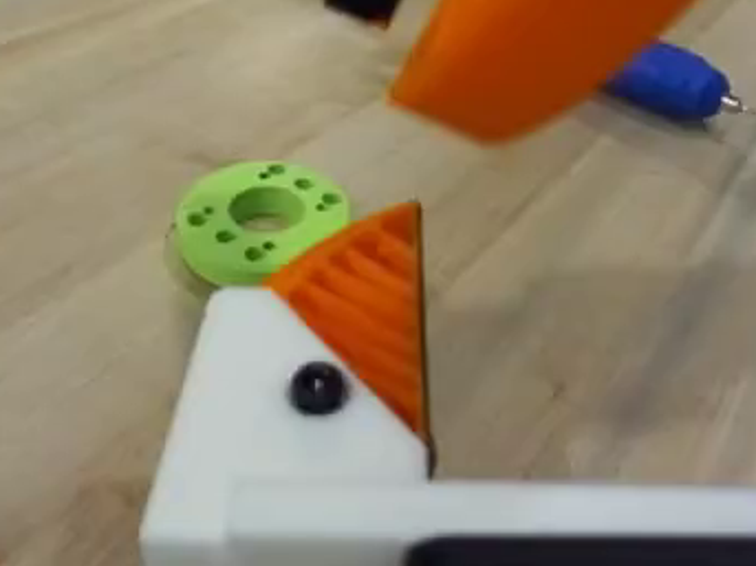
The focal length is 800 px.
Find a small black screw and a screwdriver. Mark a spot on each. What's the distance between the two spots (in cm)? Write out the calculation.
Small black screw: at (320, 382), depth ≈ 15.8 cm
Screwdriver: at (666, 82), depth ≈ 55.2 cm
Gap across the image ≈ 22.1 cm
Depth gap = 55.2 − 15.8 = 39.4 cm
Straight-line distance = √(gap across the image² + depth gap²) = √(22.1² + 39.4²) = 45.2 cm
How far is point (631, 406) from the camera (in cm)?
36.5
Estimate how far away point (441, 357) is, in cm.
37.4
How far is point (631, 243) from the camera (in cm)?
45.8
